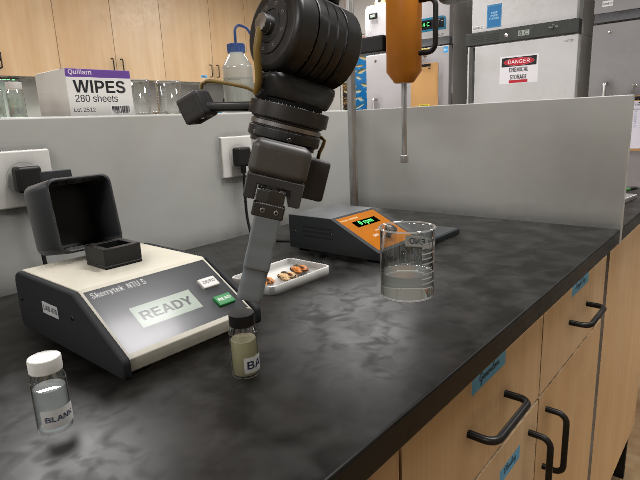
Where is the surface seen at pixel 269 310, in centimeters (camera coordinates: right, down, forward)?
(-6.5, 9.1, 66.8)

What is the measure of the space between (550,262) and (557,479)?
1.405 ft

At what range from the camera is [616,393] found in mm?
1343

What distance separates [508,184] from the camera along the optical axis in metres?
1.159

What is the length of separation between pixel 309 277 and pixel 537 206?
0.623 metres

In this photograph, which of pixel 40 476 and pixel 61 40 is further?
pixel 61 40

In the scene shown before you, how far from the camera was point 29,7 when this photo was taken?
3.555 meters

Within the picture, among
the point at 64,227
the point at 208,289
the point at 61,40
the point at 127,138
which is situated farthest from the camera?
the point at 61,40

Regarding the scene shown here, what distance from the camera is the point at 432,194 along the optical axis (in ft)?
4.223

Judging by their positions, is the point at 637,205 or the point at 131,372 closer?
the point at 131,372

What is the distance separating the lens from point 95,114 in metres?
0.909

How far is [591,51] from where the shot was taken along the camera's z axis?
122.36 inches

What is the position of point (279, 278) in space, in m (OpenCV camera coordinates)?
(-0.061, 0.058, 0.776)

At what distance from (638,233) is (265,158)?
1.253m

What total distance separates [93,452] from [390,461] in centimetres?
24.4

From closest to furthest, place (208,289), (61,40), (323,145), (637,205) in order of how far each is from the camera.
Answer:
(323,145) → (208,289) → (637,205) → (61,40)

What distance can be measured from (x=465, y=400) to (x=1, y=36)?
156.96 inches

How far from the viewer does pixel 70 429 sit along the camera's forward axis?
0.421 m

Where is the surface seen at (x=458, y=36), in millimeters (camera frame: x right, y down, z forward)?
(1004, -1475, 3735)

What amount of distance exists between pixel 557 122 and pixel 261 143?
2.864 feet

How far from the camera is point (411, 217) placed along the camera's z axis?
4.075 ft

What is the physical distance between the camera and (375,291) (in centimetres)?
72.3

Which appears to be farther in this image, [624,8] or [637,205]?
[624,8]
